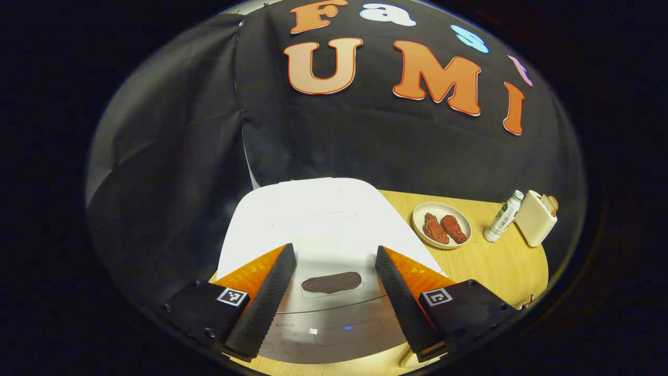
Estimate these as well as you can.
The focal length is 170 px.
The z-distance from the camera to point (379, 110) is 19.2 inches.
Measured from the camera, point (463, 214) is 18.3 inches away.
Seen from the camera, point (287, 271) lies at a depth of 5.0 inches.
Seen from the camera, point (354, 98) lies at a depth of 19.1 inches.
